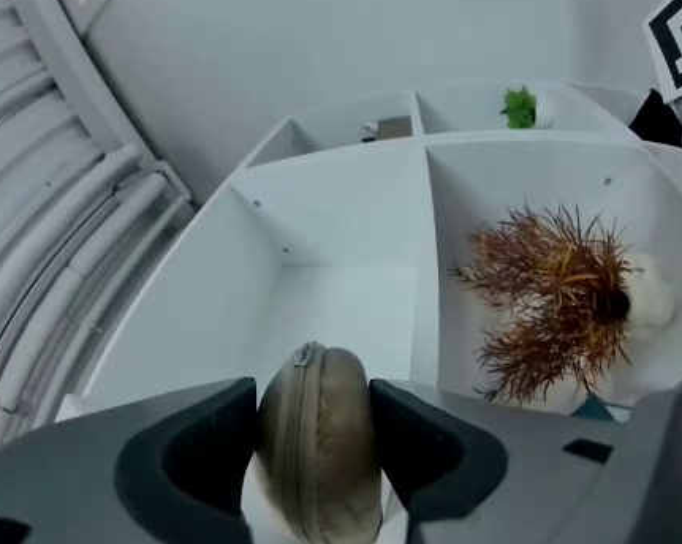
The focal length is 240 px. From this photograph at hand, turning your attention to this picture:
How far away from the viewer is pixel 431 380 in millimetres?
123

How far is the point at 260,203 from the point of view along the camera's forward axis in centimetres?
40.6

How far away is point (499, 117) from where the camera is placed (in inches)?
16.93

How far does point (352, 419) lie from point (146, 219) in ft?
3.575

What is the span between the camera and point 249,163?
405mm

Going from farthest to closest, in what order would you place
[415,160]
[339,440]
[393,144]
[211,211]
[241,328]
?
[241,328]
[211,211]
[393,144]
[415,160]
[339,440]

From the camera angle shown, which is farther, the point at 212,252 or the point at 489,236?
the point at 212,252

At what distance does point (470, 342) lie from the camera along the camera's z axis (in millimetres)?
289

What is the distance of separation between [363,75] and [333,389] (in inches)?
29.57

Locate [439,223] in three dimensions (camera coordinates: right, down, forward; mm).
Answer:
(149, -71, 349)

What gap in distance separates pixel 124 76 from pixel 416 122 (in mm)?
1184

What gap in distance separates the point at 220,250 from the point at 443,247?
1.187 ft

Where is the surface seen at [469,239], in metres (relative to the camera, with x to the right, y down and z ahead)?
(0.200, -0.049, 0.355)

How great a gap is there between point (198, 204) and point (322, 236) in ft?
3.582

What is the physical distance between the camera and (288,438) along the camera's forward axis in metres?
0.070

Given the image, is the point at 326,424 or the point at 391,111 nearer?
the point at 326,424

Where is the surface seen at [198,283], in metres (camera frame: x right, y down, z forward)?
(-0.214, 0.019, 0.322)

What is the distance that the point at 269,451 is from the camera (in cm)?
7.0

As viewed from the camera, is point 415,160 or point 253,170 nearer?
point 415,160

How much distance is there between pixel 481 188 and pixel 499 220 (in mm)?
65

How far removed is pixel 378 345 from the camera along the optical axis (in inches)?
14.67

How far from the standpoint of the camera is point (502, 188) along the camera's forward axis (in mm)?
289

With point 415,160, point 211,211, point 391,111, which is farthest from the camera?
point 391,111
